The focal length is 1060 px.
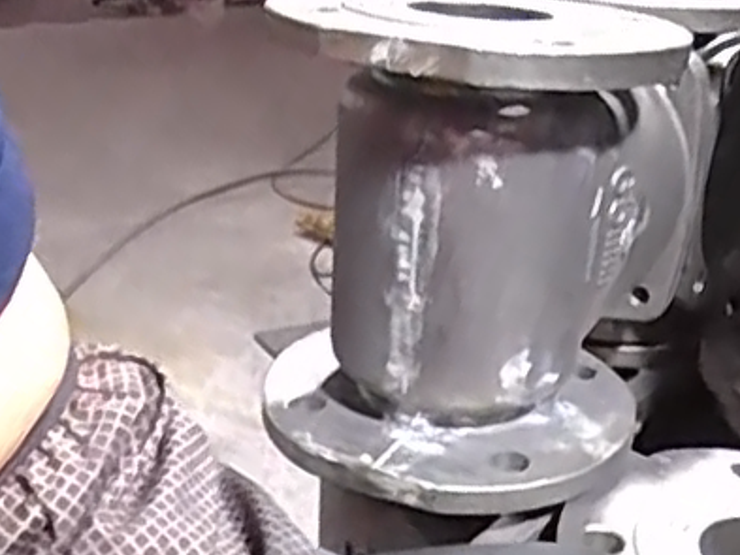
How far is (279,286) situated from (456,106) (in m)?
1.30

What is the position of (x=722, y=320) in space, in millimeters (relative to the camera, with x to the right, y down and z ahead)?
(213, 26, 623)

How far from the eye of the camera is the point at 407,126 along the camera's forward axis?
42.3 cm

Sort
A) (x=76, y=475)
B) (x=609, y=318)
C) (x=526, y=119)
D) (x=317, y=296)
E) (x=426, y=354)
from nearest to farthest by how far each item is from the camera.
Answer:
(x=76, y=475)
(x=526, y=119)
(x=426, y=354)
(x=609, y=318)
(x=317, y=296)

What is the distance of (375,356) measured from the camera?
46.5cm

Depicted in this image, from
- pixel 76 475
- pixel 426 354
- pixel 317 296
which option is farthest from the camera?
pixel 317 296

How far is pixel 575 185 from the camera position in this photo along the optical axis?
0.44 meters

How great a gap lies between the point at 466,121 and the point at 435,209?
38mm

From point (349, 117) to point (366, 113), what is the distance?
0.01 metres

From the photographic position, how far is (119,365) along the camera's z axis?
0.936 feet

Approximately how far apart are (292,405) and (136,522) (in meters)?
0.24

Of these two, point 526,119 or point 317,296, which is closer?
point 526,119

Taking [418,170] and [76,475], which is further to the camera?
[418,170]

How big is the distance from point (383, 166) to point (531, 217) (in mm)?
65

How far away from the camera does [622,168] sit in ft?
1.51

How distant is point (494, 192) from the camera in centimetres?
42.3

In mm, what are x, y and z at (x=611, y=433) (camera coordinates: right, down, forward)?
(111, 72, 481)

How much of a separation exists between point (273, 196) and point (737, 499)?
1672mm

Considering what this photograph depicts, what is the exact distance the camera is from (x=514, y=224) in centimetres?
43.2

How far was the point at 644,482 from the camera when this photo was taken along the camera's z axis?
47.6cm

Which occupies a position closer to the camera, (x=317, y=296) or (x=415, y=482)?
(x=415, y=482)

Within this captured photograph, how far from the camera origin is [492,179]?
1.376 ft

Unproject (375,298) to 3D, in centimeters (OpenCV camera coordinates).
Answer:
(0.3, 0.9, 45.2)
